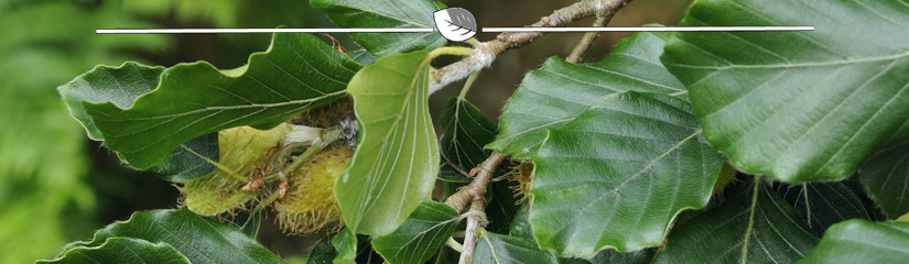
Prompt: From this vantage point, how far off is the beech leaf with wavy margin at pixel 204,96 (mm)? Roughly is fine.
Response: 264

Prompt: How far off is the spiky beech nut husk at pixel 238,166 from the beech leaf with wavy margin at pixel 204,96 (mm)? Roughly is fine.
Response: 50

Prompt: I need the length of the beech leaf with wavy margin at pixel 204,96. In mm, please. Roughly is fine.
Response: 66

